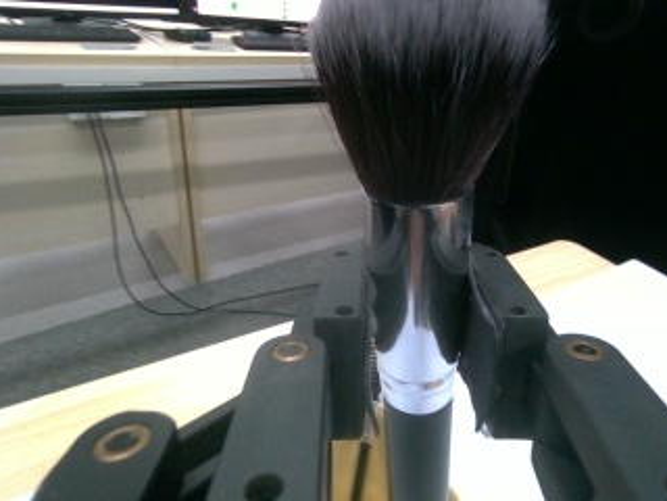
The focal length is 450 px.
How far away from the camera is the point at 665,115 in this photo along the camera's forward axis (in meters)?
0.94

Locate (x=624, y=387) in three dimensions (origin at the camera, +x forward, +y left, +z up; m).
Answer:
(0.059, -0.040, -0.019)

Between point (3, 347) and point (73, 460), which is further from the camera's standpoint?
point (3, 347)

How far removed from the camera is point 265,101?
3.146 ft

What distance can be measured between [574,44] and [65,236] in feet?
4.67

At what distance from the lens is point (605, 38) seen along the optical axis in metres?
1.04

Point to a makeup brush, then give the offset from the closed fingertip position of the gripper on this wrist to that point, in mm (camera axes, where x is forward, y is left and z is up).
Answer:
[426, 188], offset (-36, 3, 18)

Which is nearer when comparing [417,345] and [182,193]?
[417,345]

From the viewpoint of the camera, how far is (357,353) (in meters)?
0.08

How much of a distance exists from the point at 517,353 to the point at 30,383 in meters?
1.42

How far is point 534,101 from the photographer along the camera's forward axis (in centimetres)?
127.6

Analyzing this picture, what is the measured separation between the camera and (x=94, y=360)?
1281 millimetres

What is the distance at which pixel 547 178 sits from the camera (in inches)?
51.10

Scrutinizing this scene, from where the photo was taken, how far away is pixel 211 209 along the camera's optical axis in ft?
4.82

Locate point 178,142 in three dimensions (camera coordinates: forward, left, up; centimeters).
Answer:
(130.0, 43.1, 30.0)

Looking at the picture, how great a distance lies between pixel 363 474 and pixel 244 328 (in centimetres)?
125.1

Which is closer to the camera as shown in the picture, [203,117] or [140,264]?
[203,117]

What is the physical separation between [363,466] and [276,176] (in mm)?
1382
